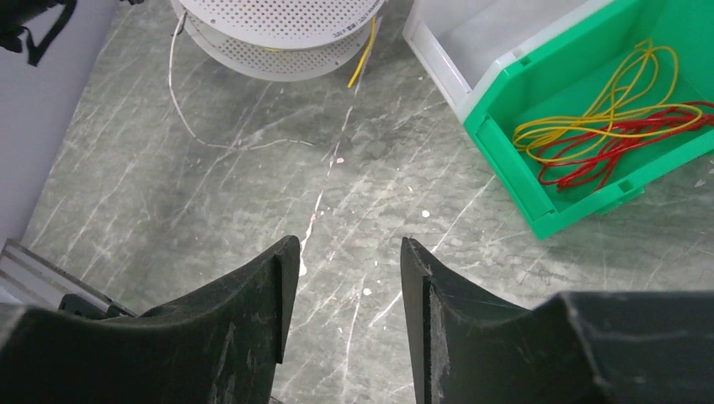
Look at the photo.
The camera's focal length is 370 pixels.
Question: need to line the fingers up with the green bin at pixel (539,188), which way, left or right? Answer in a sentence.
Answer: For alignment with the green bin at pixel (539,188), the direction of travel is right.

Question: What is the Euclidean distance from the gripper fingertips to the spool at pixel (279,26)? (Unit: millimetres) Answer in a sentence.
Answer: The distance from the fingertips to the spool at pixel (279,26) is 209 mm.

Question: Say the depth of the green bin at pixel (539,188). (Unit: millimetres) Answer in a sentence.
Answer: The camera's distance to the green bin at pixel (539,188) comes out to 280 mm.

